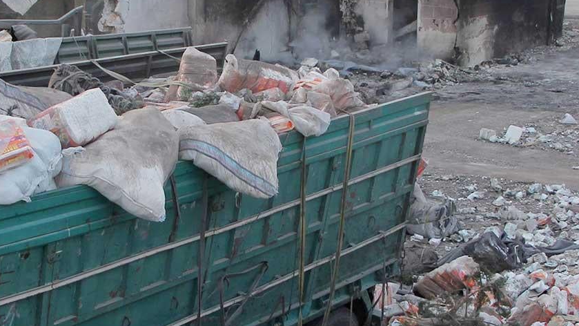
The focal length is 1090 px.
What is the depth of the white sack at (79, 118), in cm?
503.1
